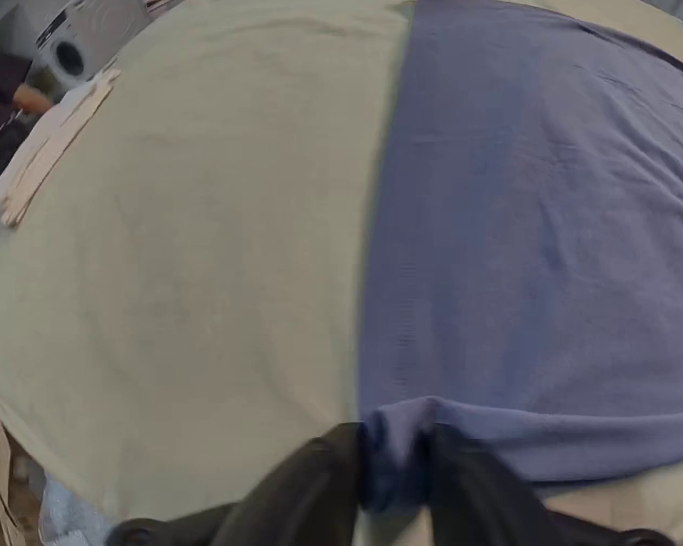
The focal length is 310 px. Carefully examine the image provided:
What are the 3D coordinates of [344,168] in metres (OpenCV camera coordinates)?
(0.000, -0.058, 0.167)

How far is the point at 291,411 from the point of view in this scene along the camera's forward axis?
126 mm

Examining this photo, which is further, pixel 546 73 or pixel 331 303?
pixel 546 73

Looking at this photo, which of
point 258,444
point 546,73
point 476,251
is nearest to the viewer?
point 258,444

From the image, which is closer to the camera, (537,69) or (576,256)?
(576,256)

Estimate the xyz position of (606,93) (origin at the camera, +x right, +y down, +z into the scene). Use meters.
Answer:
(0.220, -0.170, 0.171)

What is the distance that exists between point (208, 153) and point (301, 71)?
102 mm

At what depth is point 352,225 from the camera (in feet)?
0.50

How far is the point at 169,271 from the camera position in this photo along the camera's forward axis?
0.16m

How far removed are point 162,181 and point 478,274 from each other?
22.0 cm

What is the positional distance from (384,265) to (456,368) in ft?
0.19

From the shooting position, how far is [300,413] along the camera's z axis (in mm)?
126

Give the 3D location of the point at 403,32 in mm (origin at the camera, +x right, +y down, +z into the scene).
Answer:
(46, -229, 231)

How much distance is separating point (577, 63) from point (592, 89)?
4.5cm

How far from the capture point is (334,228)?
154mm

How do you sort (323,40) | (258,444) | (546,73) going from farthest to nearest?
(323,40) → (546,73) → (258,444)

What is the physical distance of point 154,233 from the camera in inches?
7.08

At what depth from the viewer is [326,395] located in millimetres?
128

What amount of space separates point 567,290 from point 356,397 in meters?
0.12

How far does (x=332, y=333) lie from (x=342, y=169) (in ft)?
0.30

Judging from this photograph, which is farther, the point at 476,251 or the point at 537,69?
the point at 537,69

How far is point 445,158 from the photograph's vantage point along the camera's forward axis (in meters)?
0.16

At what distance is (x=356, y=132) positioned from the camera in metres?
0.18
